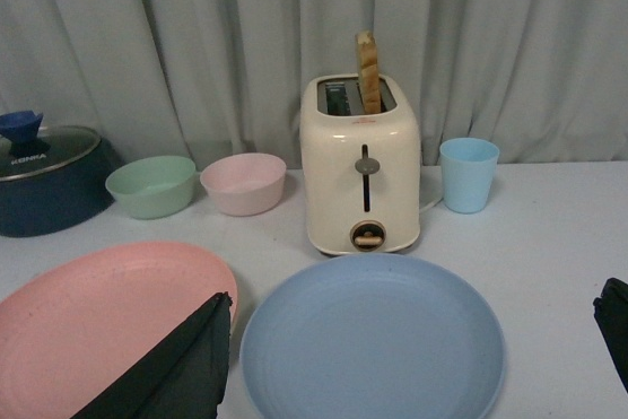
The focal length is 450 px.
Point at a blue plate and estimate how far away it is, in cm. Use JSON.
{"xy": [373, 354], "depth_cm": 40.3}
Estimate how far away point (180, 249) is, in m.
0.504
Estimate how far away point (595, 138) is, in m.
0.685
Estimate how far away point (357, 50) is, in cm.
51.6
